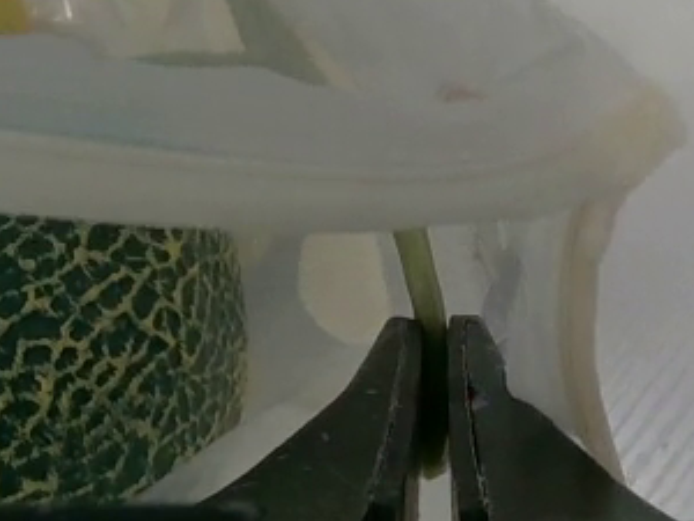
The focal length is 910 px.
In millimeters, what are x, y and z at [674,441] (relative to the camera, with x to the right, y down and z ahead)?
(89, 49, 240)

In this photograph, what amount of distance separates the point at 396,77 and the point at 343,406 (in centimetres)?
15.8

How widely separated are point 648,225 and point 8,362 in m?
0.17

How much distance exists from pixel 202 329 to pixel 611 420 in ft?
0.43

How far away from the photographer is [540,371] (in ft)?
0.80

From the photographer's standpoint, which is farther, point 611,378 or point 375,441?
point 611,378

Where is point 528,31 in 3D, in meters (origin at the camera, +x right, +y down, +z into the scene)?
(0.051, -0.064, 0.246)

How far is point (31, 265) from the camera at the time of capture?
0.14 metres

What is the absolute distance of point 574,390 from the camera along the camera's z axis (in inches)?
9.50

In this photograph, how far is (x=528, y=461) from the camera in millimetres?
88

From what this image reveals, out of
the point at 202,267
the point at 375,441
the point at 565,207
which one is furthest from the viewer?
the point at 565,207

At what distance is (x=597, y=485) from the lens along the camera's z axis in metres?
0.08

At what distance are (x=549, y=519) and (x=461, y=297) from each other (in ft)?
0.57

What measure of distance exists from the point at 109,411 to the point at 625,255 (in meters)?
0.15

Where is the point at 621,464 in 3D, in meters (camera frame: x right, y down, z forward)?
(0.074, 0.055, 0.241)

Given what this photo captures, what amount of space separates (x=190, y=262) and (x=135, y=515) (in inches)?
4.92

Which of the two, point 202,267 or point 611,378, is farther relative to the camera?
point 611,378

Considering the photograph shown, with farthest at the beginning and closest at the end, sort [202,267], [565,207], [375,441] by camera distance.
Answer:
[565,207] → [202,267] → [375,441]

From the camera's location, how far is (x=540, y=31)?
0.25 metres

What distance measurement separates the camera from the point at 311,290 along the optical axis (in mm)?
252

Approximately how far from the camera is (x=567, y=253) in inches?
9.59

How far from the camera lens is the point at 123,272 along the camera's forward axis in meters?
0.15
